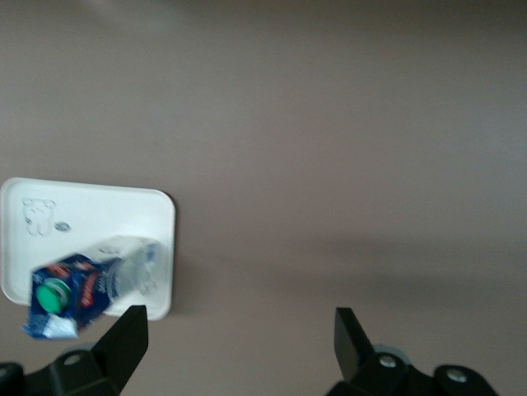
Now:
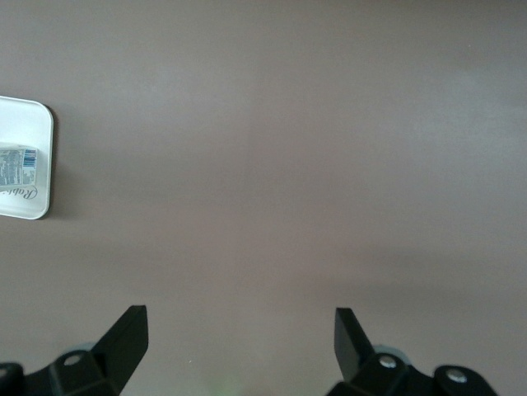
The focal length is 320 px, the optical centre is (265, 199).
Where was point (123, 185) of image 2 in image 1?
[253, 275]
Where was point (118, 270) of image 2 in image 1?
[247, 370]
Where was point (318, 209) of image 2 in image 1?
[483, 291]
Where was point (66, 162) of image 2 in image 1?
[187, 252]
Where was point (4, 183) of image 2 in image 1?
[131, 286]
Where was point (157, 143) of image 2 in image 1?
[291, 226]
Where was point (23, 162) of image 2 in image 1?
[145, 258]
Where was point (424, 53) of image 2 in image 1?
out of view
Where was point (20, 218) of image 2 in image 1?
hidden
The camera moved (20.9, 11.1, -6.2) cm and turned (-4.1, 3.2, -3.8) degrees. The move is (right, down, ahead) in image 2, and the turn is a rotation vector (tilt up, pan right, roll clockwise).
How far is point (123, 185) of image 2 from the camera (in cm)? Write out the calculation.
Match in image 1: (253, 275)
Lens distortion: small
Without the rotation = (253, 275) rotated by (4.1, -3.2, 3.8) degrees = (231, 250)
Disparity in x = 231 - 123 = 108 px
Pixels from centre = 231 - 265 = -34 px
Depth = (focal length * move right - pixels from centre * move ahead) / disparity = (320 * 20.9 - (-34) * (-6.2)) / 108 = (6688 - 210.8) / 108 = 6477.2 / 108 = 60.0 cm
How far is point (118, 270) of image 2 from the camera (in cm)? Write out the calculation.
Match in image 1: (247, 370)
Lens distortion: small
Without the rotation = (247, 370) rotated by (4.1, -3.2, 3.8) degrees = (220, 340)
Disparity in x = 220 - 118 = 102 px
Pixels from centre = 220 - 265 = -45 px
Depth = (focal length * move right - pixels from centre * move ahead) / disparity = (320 * 20.9 - (-45) * (-6.2)) / 102 = (6688 - 279) / 102 = 6409 / 102 = 62.8 cm
